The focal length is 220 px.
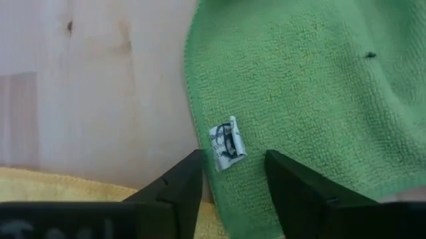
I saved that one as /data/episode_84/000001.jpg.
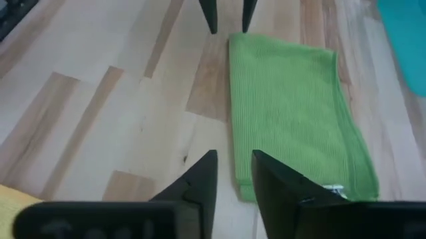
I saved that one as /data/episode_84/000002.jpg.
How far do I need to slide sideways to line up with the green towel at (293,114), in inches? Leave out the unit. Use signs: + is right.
3.3
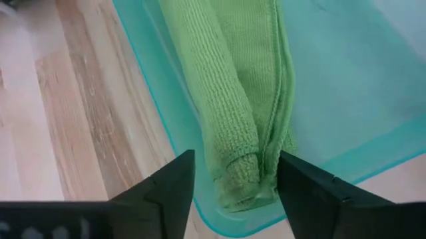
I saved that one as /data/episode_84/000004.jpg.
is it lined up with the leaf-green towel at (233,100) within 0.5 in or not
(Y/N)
N
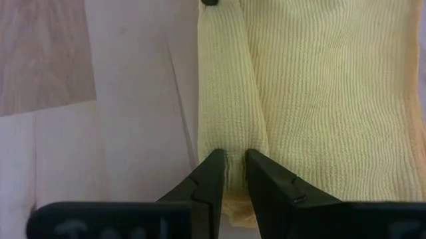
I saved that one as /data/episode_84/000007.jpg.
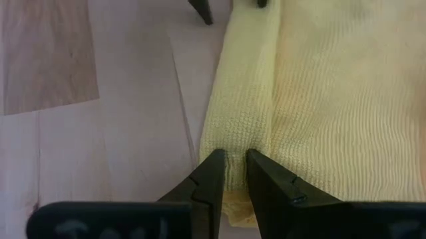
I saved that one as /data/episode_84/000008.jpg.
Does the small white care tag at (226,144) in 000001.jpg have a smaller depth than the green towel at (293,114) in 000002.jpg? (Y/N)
Y
